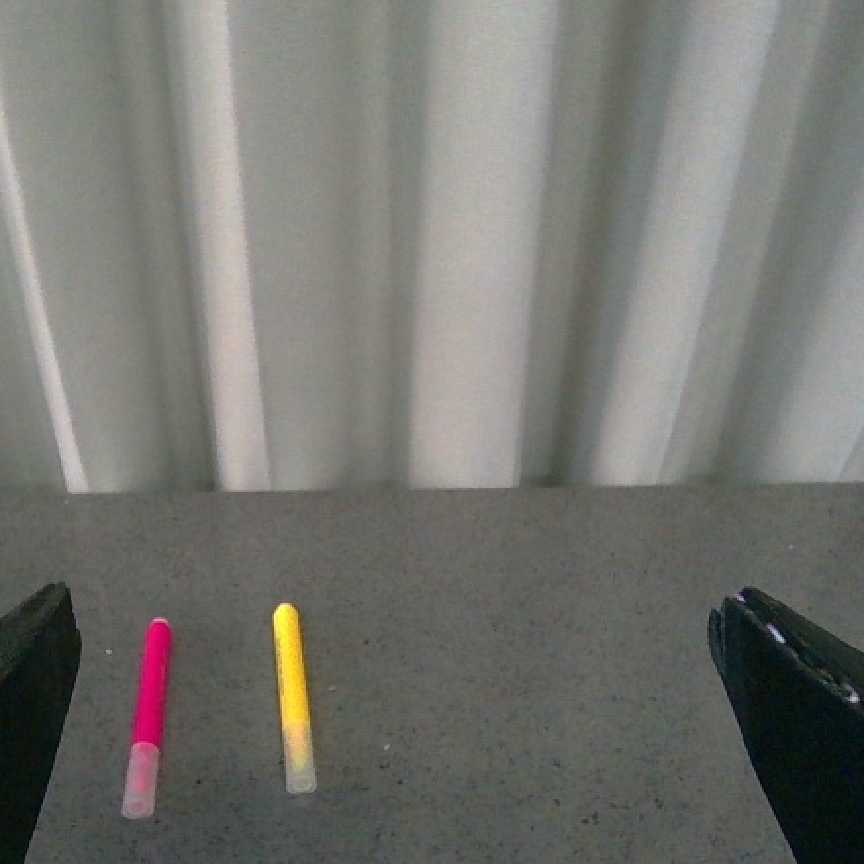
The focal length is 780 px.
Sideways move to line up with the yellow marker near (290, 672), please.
left 2.6 cm

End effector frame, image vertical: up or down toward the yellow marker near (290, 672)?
down

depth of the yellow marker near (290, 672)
46.2 cm

